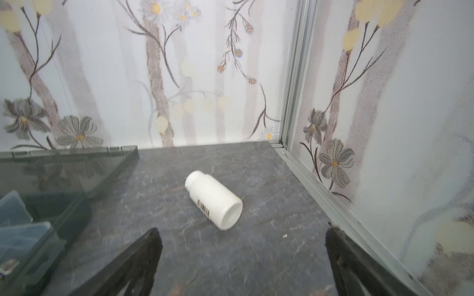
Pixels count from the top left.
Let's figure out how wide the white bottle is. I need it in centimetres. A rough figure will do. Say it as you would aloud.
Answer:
five centimetres
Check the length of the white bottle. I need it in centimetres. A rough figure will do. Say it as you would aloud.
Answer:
twelve centimetres
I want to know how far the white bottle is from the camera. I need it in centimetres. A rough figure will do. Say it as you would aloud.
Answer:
twenty-six centimetres
